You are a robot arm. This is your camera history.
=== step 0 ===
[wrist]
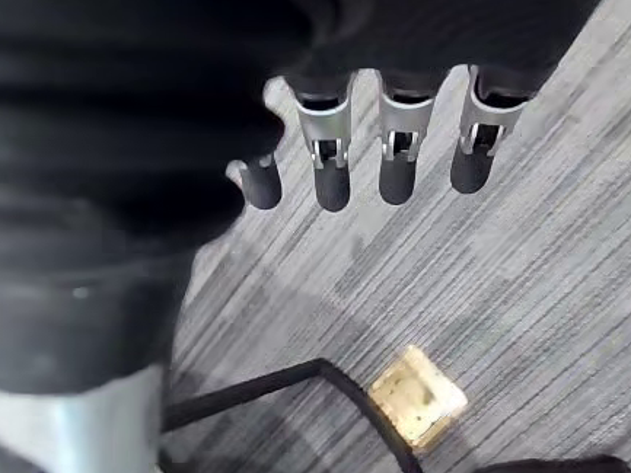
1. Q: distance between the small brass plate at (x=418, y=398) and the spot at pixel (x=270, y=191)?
Approximately 0.471 m.
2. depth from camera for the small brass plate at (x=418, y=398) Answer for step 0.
Approximately 0.561 m.
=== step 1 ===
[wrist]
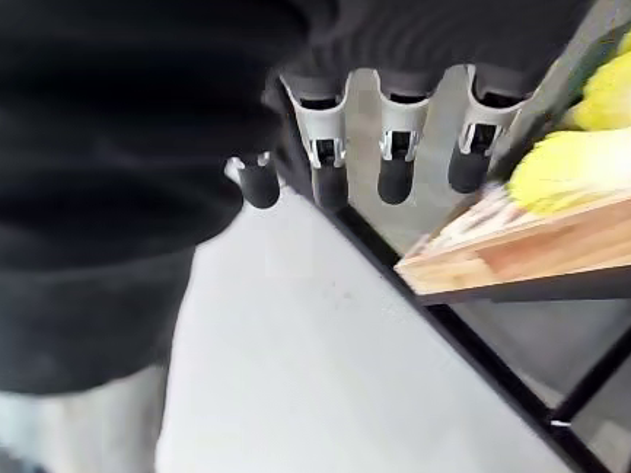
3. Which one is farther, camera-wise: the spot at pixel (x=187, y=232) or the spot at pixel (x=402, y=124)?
The spot at pixel (x=402, y=124).
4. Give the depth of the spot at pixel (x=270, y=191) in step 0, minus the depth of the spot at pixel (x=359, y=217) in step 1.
-0.573 m.
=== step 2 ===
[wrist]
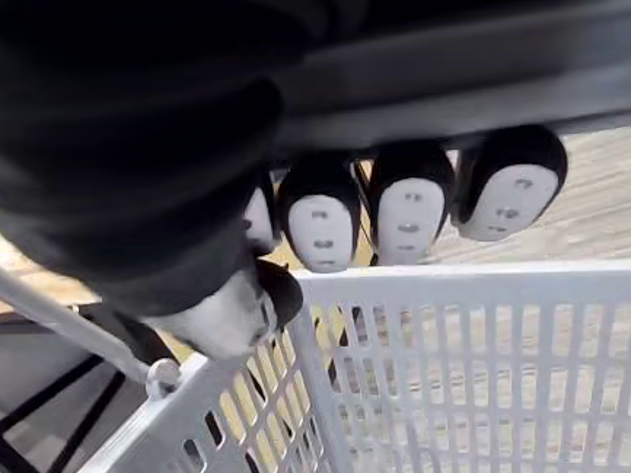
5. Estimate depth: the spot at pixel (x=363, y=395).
Approximately 0.302 m.
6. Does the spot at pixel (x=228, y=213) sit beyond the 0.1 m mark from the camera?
No.
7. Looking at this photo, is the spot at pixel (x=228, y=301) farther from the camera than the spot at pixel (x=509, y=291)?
No.
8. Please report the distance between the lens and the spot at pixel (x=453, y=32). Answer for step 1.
Approximately 0.085 m.
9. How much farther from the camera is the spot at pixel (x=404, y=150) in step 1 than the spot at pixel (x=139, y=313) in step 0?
0.134 m.
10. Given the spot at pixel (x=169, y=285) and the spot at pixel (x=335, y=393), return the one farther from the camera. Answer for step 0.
The spot at pixel (x=335, y=393).
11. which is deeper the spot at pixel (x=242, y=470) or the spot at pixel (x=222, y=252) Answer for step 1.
The spot at pixel (x=222, y=252).
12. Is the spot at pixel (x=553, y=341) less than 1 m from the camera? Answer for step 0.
Yes.
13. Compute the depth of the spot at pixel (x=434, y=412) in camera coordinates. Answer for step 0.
Approximately 0.550 m.
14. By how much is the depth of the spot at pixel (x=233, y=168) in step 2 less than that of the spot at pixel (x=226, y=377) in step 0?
0.647 m.
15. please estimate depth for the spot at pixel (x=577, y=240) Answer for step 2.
Approximately 1.099 m.
